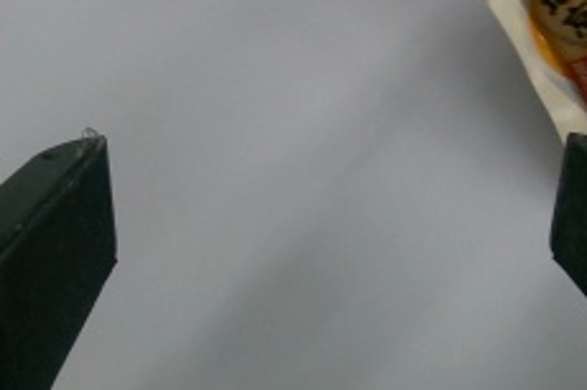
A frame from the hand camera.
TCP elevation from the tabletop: 51 mm
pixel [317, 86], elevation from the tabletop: 0 mm
